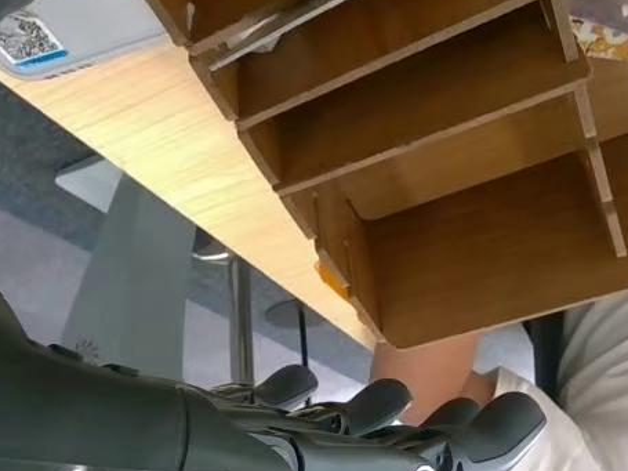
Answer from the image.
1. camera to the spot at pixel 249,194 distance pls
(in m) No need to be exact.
0.39 metres
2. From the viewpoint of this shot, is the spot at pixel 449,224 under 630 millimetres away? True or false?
true
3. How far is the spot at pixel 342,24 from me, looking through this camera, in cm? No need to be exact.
19 centimetres
